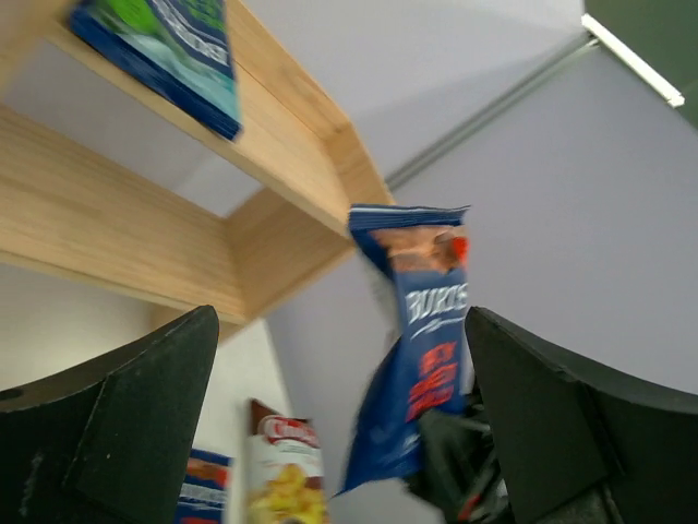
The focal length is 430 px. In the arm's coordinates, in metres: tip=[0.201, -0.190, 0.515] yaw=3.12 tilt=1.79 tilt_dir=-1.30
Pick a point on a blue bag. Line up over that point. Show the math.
Blue bag: pixel (168, 43)
Going straight down, the gripper lands: left of the picture
Offset right in the picture: about -0.145 m, ignoring height (the point only appears right of the landing spot because of the viewpoint)
Offset up in the picture: about 0.217 m
Picture right, in the arm's axes = (cos(yaw), sin(yaw)) = (cos(3.12), sin(3.12)) = (-1.000, 0.022)
Picture up, in the arm's axes = (-sin(yaw), cos(yaw)) = (-0.022, -1.000)
Move = offset right * picture right + offset up * picture up = -0.145 * (-1.000, 0.022) + 0.217 * (-0.022, -1.000) = (0.140, -0.220) m
New position = tip + move = (0.201, -0.190) + (0.140, -0.220) = (0.341, -0.410) m
Length of the move = sqrt(0.140^2 + (-0.220)^2) = 0.261 m
Lined up before moving (within 0.02 m)? 0.261 >= 0.02, so no
